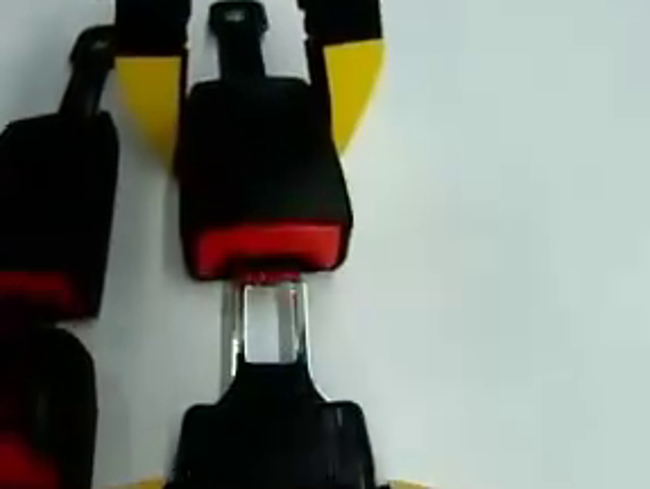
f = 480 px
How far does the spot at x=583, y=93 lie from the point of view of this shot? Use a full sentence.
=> Seen from the camera, the spot at x=583, y=93 lies at a depth of 0.242 meters.
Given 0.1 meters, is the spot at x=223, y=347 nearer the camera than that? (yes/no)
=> No
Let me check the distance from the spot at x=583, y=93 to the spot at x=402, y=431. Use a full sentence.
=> Between the spot at x=583, y=93 and the spot at x=402, y=431, the distance is 0.218 meters.
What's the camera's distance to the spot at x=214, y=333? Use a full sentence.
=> The spot at x=214, y=333 appears at a camera distance of 0.148 meters.
